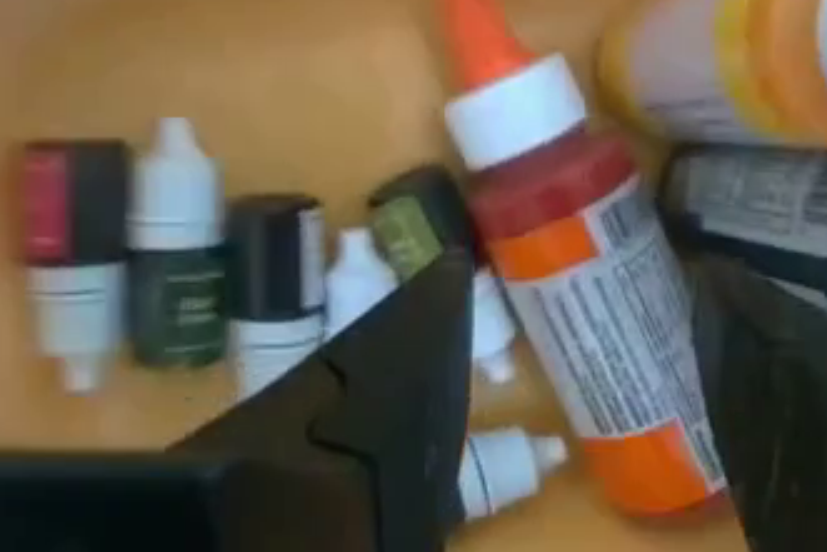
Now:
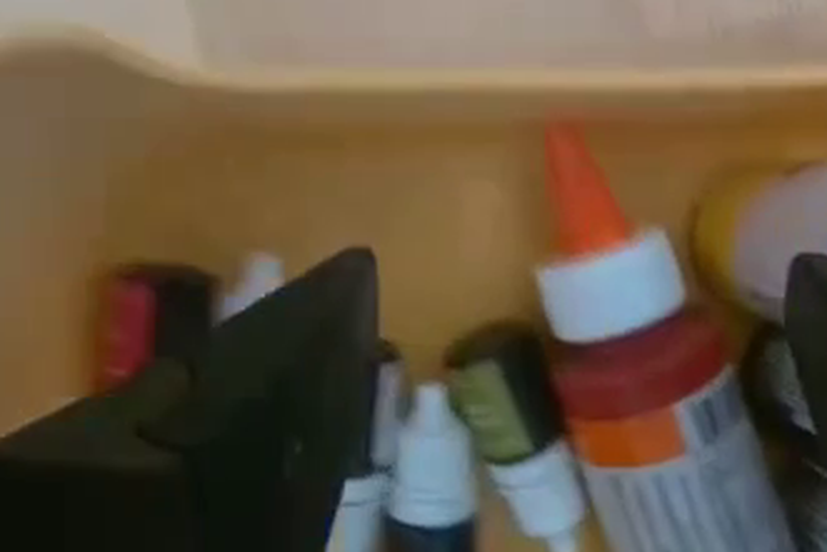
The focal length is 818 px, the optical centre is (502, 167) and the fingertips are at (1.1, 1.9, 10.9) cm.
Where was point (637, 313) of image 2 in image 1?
[540, 131]
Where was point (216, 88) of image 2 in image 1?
out of view
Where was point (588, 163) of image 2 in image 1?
out of view
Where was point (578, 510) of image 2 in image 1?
[507, 330]
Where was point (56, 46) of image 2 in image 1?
out of view
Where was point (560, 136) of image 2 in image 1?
out of view
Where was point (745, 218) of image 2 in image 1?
[639, 38]
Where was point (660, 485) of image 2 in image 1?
[578, 291]
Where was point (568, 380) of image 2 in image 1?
[482, 206]
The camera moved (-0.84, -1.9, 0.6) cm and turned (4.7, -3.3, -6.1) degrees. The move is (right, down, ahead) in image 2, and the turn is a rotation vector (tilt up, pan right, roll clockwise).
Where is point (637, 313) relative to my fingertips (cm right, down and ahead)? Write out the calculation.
Match in image 1: (540, 131)
Lens distortion: small
Corrected for the turn = (540, 131) rotated by (-4.7, 3.3, 6.1) degrees = (587, 205)
Parallax in y = 205 - 313 = -108 px
Pixels from centre = 205 - 167 = 38 px
Depth = (focal length × move down - pixels from centre × move ahead) / parallax = (818 × (-1.9) - 38 × 0.6) / (-108) = (-1554.2 - 22.8) / (-108) = -1577 / (-108) = 14.6 cm
Right of the camera = (x - centre x) × depth / focal length = (637 - 502) × 14.6 / 818 = 2.4 cm
Down from the camera = (y - centre y) × depth / focal length = (313 - 167) × 14.6 / 818 = 2.6 cm
From the fingertips = (right, down, depth) - fingertips = (2.4, 2.6, 14.6) - (1.1, 1.9, 10.9) = (1.3, 0.7, 3.7) cm
Between the fingers? no
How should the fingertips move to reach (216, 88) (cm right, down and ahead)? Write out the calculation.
Match in image 1: out of view, so can't triangulate
Depth ≈ 12.1 cm
Right of the camera = (x - centre x) × depth / focal length = (216 - 502) × 12.1 / 818 = -4.2 cm
Down from the camera = (y - centre y) × depth / focal length = (88 - 167) × 12.1 / 818 = -1.2 cm
From the fingertips = (right, down, depth) - fingertips = (-4.2, -1.2, 12.1) - (1.1, 1.9, 10.9) = (-5.3, -3.1, 1.2) cm
Between the fingers? no
